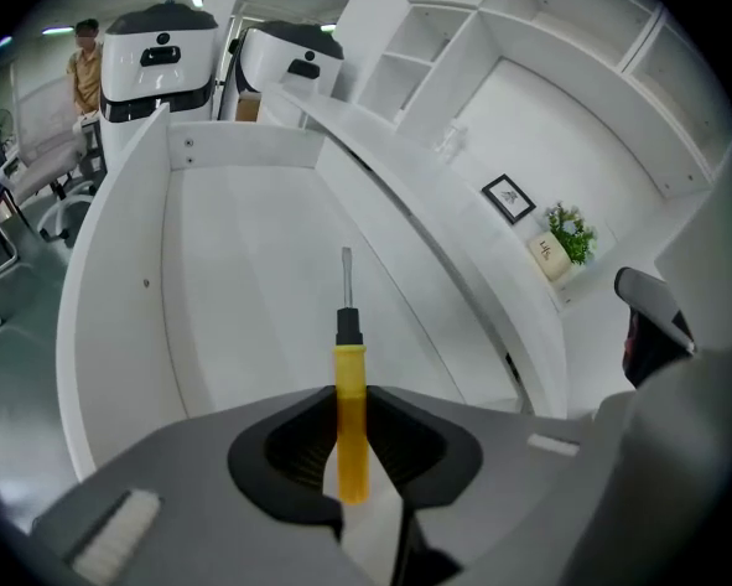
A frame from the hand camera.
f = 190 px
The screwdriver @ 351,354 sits 10.7 cm from the camera.
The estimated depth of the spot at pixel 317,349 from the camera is 17.4 cm.
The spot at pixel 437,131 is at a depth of 56.4 cm.
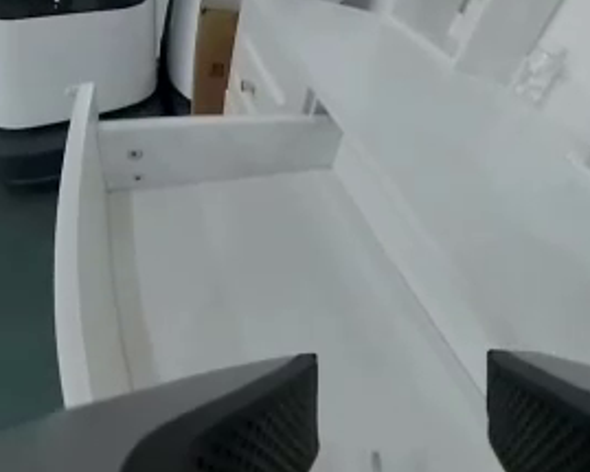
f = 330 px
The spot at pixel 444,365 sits 30.1 cm from the camera.
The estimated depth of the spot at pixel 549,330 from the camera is 19.6 cm.
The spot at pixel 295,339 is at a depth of 30.6 cm.
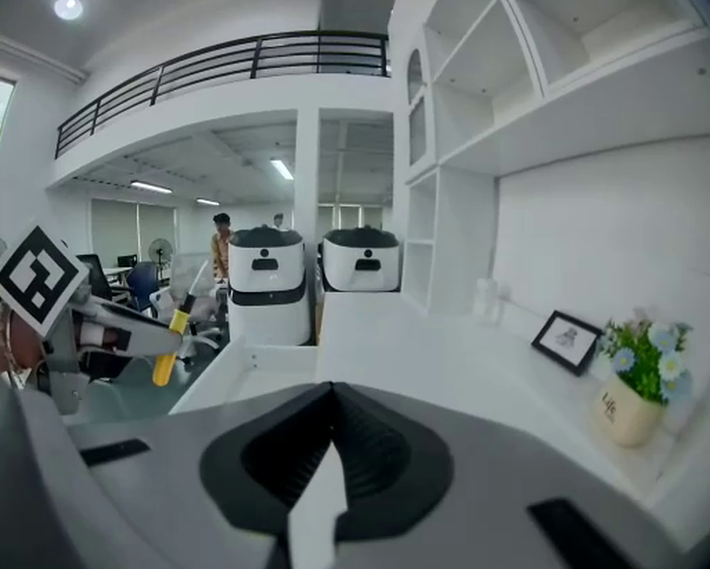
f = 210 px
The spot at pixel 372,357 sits 45.1 cm from the camera.
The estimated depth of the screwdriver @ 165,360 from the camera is 16.5 cm.
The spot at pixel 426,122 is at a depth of 59.7 cm.
